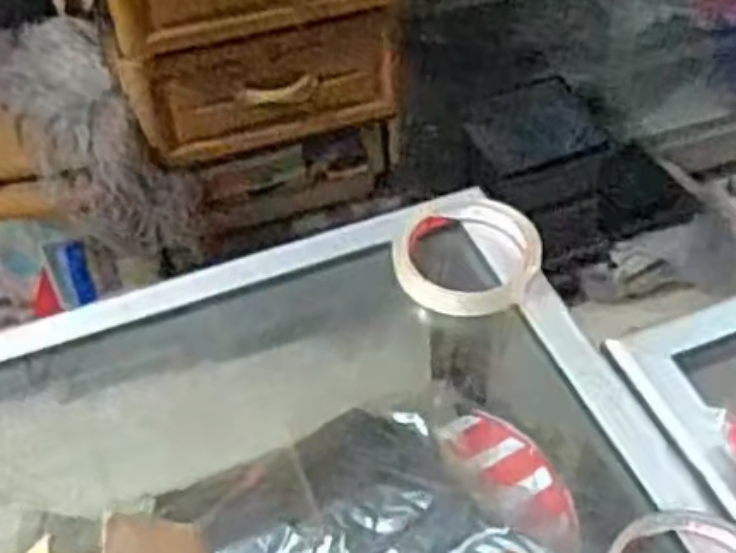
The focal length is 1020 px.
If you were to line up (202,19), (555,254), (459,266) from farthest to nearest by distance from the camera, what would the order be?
(555,254), (202,19), (459,266)

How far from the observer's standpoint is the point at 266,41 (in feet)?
4.923

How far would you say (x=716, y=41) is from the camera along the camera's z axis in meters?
1.987

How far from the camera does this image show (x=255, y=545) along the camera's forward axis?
596 millimetres

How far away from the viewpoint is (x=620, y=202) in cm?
190.0

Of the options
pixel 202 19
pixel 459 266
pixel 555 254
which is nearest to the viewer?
pixel 459 266

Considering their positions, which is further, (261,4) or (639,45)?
(639,45)

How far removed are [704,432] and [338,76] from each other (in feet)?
3.661

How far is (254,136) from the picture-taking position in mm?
1586

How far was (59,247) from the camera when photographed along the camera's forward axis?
1714 millimetres

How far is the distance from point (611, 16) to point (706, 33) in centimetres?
23.0

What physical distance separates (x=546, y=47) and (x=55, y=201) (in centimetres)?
92.0

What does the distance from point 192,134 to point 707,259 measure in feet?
3.511

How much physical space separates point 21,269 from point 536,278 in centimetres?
127.4

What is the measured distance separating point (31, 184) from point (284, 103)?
38.1 centimetres

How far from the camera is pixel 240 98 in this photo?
153.7 cm

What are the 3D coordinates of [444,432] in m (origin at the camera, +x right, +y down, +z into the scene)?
(0.051, 0.103, 0.675)

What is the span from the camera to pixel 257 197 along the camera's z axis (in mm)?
1756

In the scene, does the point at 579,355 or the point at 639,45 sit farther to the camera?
the point at 639,45

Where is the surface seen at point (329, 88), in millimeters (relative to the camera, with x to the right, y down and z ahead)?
(-58, -290, 1575)

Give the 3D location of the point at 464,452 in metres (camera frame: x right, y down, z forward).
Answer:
(0.063, 0.115, 0.663)

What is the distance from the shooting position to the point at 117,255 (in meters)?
1.575

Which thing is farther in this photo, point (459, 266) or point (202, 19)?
point (202, 19)
